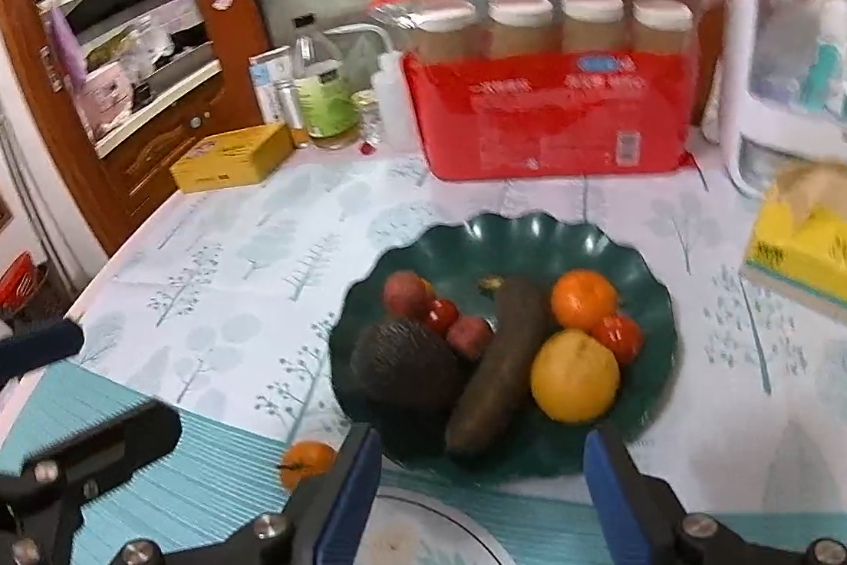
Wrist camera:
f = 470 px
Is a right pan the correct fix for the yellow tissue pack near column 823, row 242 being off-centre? yes
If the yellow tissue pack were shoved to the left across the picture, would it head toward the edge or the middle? the middle
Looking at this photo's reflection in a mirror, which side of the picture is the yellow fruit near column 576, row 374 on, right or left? left
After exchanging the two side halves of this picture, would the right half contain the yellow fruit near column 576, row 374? no
